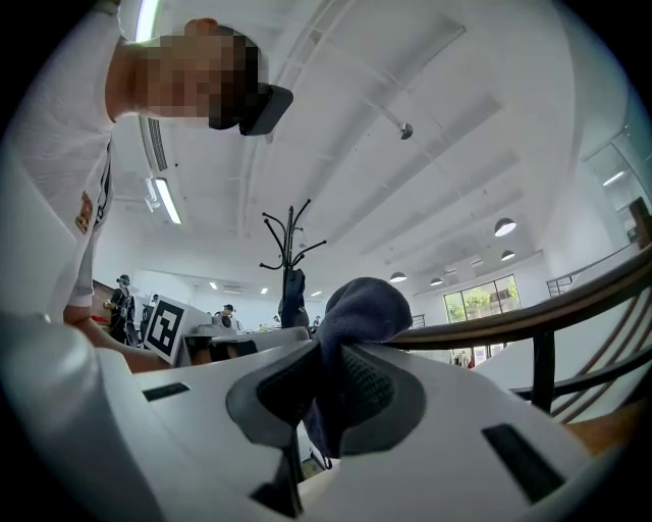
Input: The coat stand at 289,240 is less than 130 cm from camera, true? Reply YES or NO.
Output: YES.
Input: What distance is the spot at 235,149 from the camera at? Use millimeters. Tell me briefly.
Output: The distance from the camera to the spot at 235,149 is 2019 mm.
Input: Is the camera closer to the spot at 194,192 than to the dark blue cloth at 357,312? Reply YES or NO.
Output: NO.
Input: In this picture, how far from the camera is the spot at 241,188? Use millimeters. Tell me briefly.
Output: From the lens, the spot at 241,188 is about 2661 mm away.
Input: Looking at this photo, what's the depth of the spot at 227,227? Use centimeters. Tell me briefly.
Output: The z-distance from the camera to the spot at 227,227 is 375.2 cm.
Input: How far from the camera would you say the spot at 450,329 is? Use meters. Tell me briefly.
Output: Measured from the camera, the spot at 450,329 is 0.351 m away.
